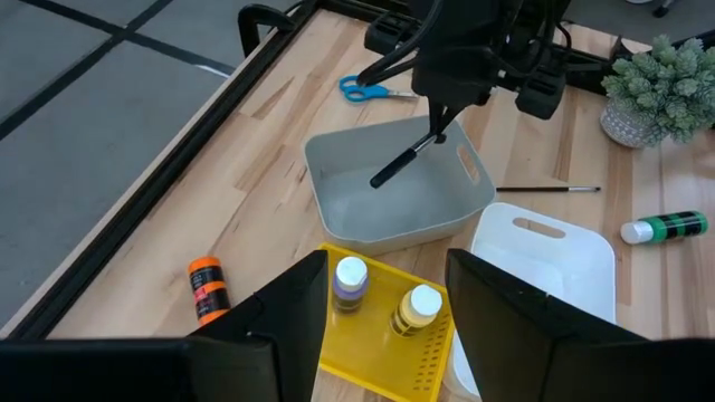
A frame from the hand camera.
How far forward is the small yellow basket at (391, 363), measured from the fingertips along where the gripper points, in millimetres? roughly 199mm
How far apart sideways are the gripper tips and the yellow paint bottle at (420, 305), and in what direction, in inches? right 1.6in
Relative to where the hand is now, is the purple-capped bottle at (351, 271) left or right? left
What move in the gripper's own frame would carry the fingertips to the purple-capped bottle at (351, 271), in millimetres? left 18mm, down 108mm, forward 182mm
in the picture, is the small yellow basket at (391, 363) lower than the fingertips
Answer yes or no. yes
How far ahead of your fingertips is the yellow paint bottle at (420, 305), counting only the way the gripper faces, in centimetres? roughly 16.3cm
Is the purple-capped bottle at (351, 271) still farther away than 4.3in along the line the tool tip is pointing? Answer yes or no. yes
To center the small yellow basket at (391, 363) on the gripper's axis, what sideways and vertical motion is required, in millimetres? right 22mm, down 227mm
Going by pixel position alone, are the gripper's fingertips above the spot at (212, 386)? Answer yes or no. yes
